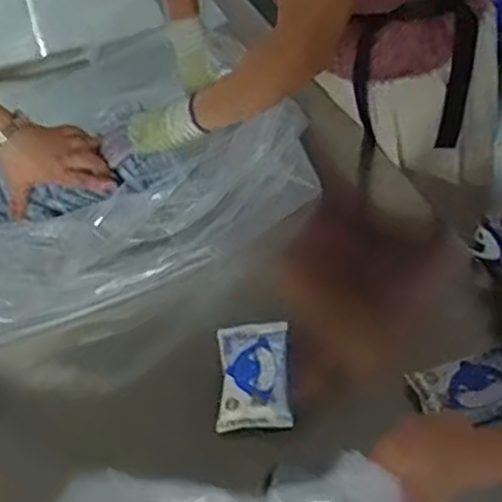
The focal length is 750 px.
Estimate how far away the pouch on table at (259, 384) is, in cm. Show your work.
Edge pixels: (254, 323), (254, 428)
Real span ≈ 12.9 cm
Apparent span = 428 − 323 = 105 px
Depth = focal length × real span ÷ apparent span = 750 × 12.9 ÷ 105 = 92.1 cm
